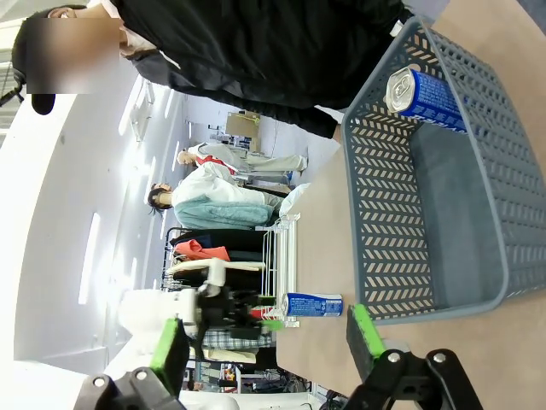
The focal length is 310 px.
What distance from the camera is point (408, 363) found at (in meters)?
0.10

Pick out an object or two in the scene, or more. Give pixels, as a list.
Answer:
- grey-blue basket [478,248]
- counter [328,231]

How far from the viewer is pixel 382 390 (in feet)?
0.27

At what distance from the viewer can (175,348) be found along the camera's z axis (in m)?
0.12

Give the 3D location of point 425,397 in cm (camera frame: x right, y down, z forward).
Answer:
(5.4, 6.3, 8.5)

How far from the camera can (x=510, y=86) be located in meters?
0.29

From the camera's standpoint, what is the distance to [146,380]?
0.09m

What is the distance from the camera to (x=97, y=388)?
0.08 m

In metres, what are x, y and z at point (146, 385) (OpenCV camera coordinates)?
(-0.041, 0.057, 0.088)

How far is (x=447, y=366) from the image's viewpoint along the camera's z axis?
0.273 ft

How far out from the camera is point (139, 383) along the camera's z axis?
89 millimetres
